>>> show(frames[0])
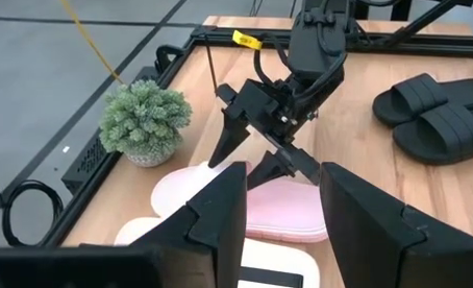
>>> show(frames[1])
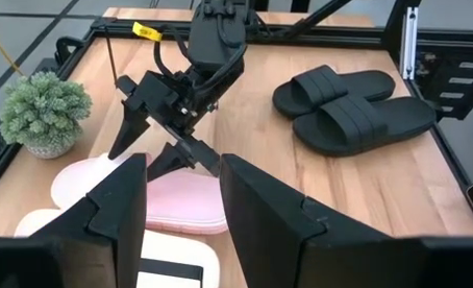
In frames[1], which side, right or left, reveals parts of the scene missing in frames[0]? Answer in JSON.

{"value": "right"}

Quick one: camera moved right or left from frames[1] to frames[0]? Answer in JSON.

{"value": "left"}

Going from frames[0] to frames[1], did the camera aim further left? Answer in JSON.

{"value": "no"}

